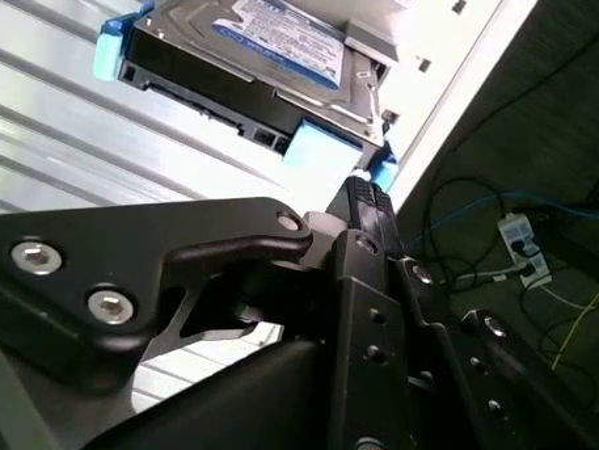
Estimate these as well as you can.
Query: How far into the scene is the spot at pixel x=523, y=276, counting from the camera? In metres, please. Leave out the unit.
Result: 1.363
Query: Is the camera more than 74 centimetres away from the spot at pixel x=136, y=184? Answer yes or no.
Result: no
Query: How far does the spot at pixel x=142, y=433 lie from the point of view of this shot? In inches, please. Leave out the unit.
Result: 2.4
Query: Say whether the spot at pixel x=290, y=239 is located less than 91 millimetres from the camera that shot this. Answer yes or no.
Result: no
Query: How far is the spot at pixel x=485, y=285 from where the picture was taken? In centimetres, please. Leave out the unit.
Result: 141.0
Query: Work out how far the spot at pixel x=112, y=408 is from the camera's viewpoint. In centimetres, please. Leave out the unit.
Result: 7.2
